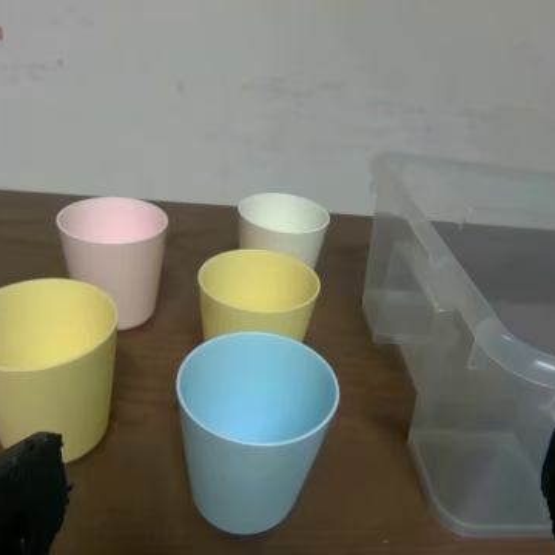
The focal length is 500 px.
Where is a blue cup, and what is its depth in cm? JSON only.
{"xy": [258, 386], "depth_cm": 27.7}
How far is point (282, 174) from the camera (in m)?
0.598
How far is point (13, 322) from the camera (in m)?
0.278
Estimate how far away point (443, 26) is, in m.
0.530
